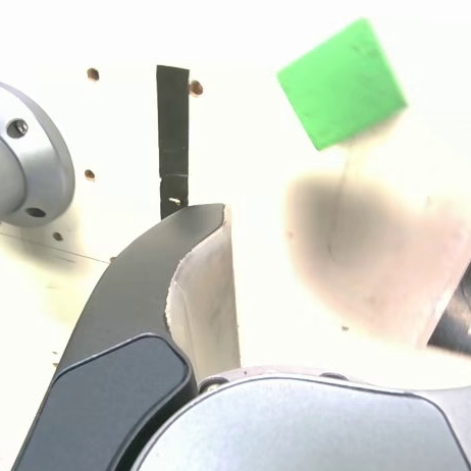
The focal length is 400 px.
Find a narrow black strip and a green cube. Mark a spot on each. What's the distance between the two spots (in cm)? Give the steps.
Narrow black strip: pixel (171, 79), depth ≈ 21.9 cm
Green cube: pixel (341, 89), depth ≈ 16.0 cm
Offset across the image ≈ 8.2 cm
Depth offset = 21.9 - 16.0 = 5.9 cm
Straight-line distance = √(offset across the image² + depth offset²) = √(8.2² + 5.9²) = 10.1 cm
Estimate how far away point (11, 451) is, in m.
0.58
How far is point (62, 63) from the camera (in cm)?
23.4
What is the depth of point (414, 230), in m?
0.22
